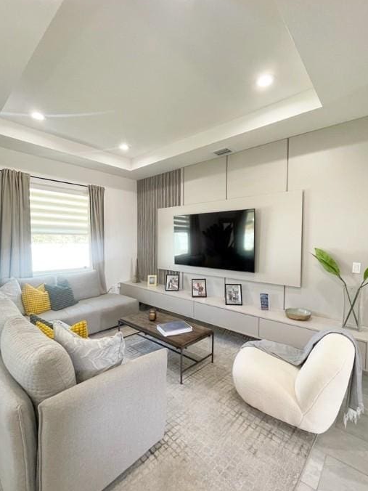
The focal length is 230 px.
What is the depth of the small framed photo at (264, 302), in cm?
298.6
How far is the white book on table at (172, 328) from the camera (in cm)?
249.9
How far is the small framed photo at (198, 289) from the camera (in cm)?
368.2
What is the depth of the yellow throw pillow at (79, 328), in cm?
178.4
